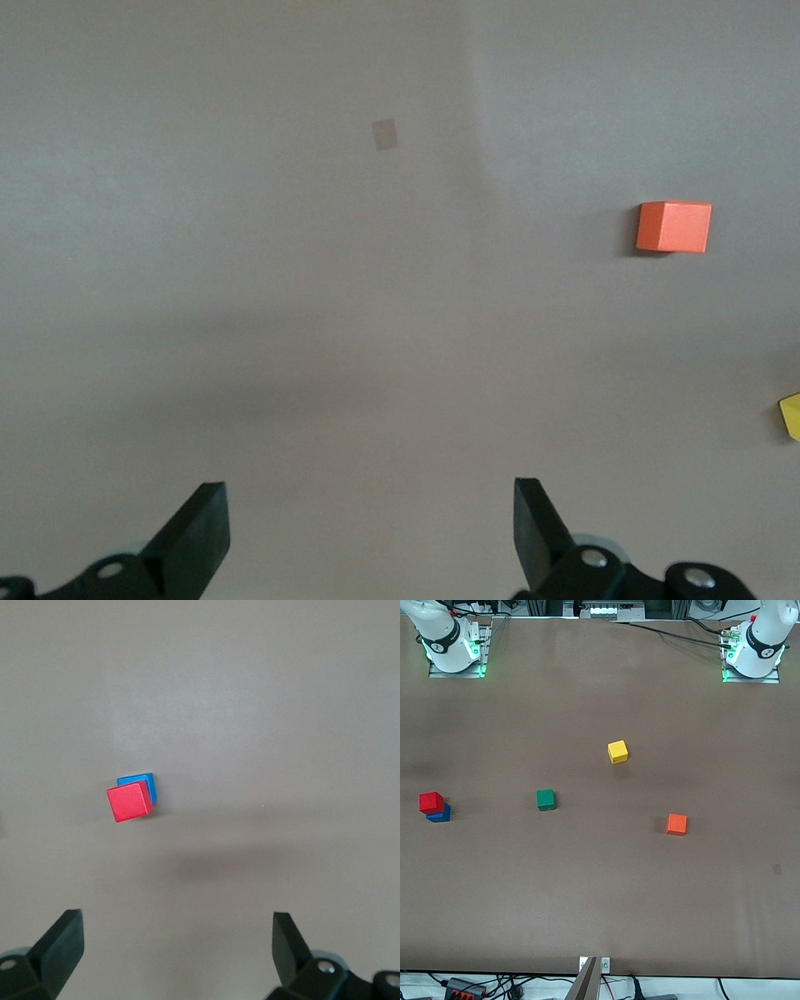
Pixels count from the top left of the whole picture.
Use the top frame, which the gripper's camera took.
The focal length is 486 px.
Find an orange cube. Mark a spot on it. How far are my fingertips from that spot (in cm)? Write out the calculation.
Where the fingertips would meet: pixel (373, 488), depth ≈ 16.4 cm
Orange cube: pixel (674, 228), depth ≈ 47.5 cm
Forward = object depth - fingertip depth = 47.5 - 16.4 = 31.1 cm
Right of the fingertips ≈ 27.7 cm
Down from the fingertips ≈ -13.9 cm
Total distance = √(forward² + right² + down²) = √(31.1² + 27.7² + (-13.9)²) = 43.9 cm
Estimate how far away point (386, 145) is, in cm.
50.7
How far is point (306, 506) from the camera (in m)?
0.579
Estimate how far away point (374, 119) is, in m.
0.502
